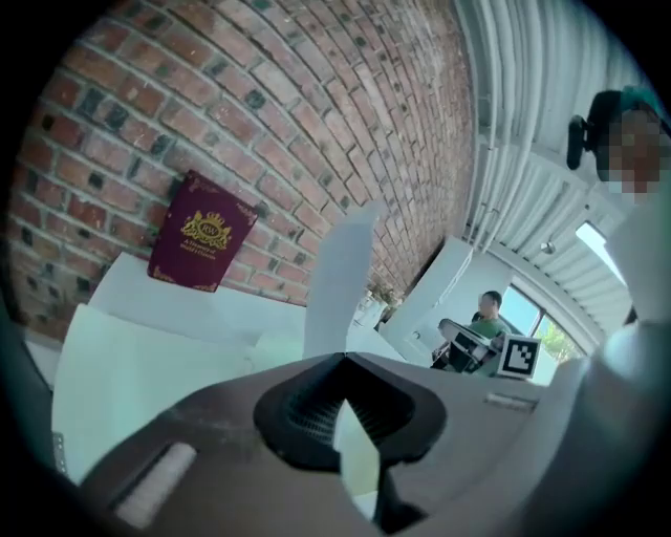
Query: What's the z-distance of pixel (347,201) from the camera? Roughly is fine. Spell it out.
Result: forty-nine centimetres
Query: How far back from the lens is pixel (286,337)? Roughly is fine. Spell it out.
Result: thirty-nine centimetres
Query: How much distance separates the camera from pixel (396,157)? Roughly is fine. Spell it out.
Result: fifty centimetres
